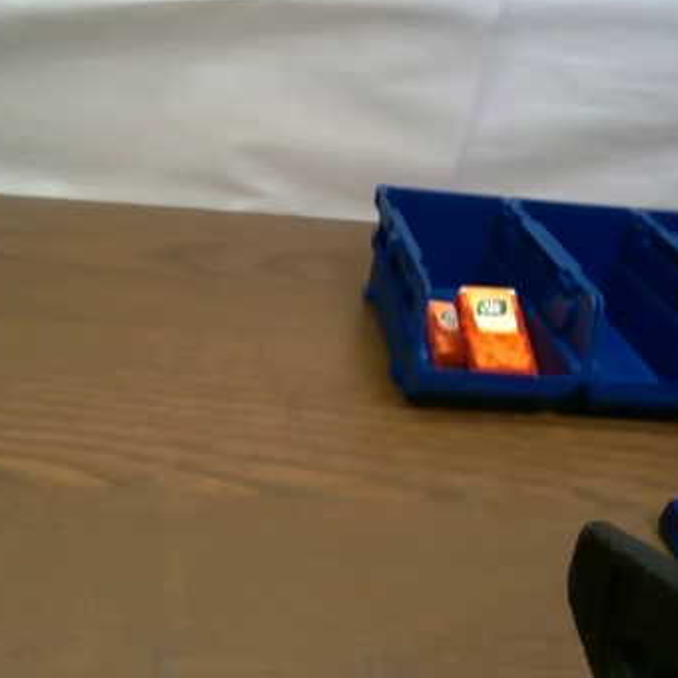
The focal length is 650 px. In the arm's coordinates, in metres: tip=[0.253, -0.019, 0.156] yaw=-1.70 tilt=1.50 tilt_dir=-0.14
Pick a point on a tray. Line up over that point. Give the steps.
Tray: at (669, 330)
Where the gripper would land: below the image
Offset right in the image ≈ 0.278 m
Offset up in the image ≈ 0.320 m
Image right, in the arm's axes = (cos(yaw), sin(yaw)) = (cos(-1.70), sin(-1.70)) = (-0.129, -0.992)
Image up, in the arm's axes = (-sin(yaw), cos(yaw)) = (0.992, -0.129)
Move = offset right × image right + offset up × image up = 0.278 × (-0.129, -0.992) + 0.320 × (0.992, -0.129) = (0.282, -0.317) m
Target = tip + move = (0.253, -0.019) + (0.282, -0.317) = (0.535, -0.336) m
Length of the move = √(0.282² + (-0.317)²) = 0.424 m
Already lined up (within 0.02 m)? 0.424 ≥ 0.02, so no
